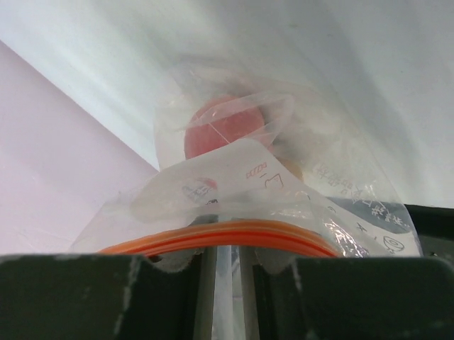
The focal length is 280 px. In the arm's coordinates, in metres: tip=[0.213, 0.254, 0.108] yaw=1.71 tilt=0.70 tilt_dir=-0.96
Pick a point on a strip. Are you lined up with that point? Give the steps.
Strip: pixel (227, 234)
Going straight down, the gripper lands at: (301, 101)
Error right in the picture: about 0.016 m, after correcting for the viewing angle (in raw pixels, the point is left of the landing spot)
Error up in the picture: about 0.050 m, after correcting for the viewing angle (in raw pixels, the point is below the landing spot)
Picture right, in the arm's axes = (cos(yaw), sin(yaw)) = (cos(1.71), sin(1.71)) = (-0.139, 0.990)
Picture up, in the arm's axes = (-sin(yaw), cos(yaw)) = (-0.990, -0.139)
Move = error right * picture right + error up * picture up = 0.016 * (-0.139, 0.990) + 0.050 * (-0.990, -0.139) = (-0.052, 0.009) m
Target = tip + move = (0.213, 0.254) + (-0.052, 0.009) = (0.161, 0.263) m
Length of the move = sqrt((-0.052)^2 + 0.009^2) = 0.053 m
Lined up (within 0.02 m)? 0.053 >= 0.02, so no
